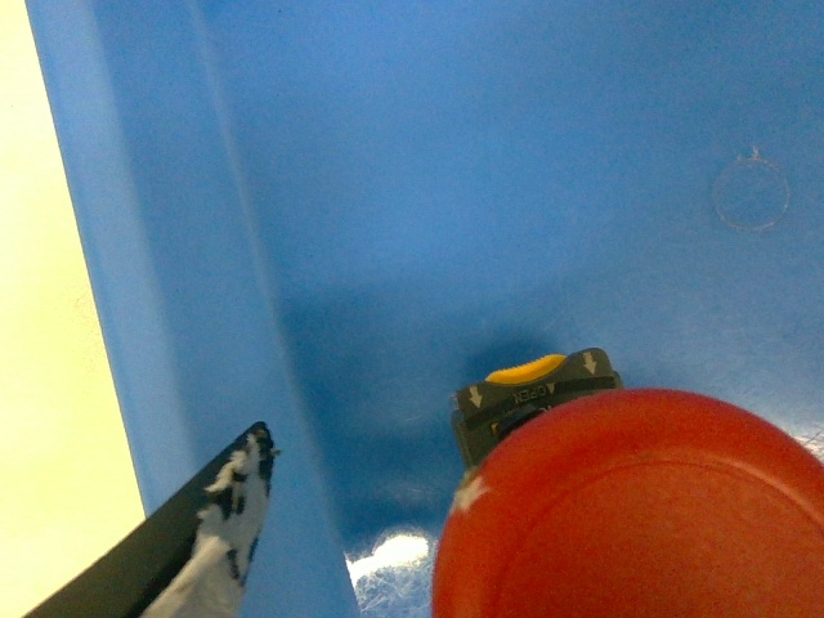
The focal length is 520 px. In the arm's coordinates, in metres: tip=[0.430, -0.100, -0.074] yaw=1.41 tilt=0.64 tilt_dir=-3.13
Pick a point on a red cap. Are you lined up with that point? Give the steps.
Red cap: at (631, 509)
Spot straight below the gripper: (470, 439)
Error right in the image ≈ 0.020 m
Error up in the image ≈ -0.003 m
Image right, in the arm's axes = (cos(yaw), sin(yaw)) = (cos(1.41), sin(1.41)) = (0.160, 0.987)
Image up, in the arm's axes = (-sin(yaw), cos(yaw)) = (-0.987, 0.160)
Move = error right * image right + error up * image up = 0.020 * (0.160, 0.987) + (-0.003) * (-0.987, 0.160) = (0.006, 0.019) m
Goal = tip + move = (0.430, -0.100) + (0.006, 0.019) = (0.436, -0.081) m
Length of the move = sqrt(0.006^2 + 0.019^2) = 0.01992 m
Lined up (within 0.02 m)? 0.01992 < 0.02, so yes
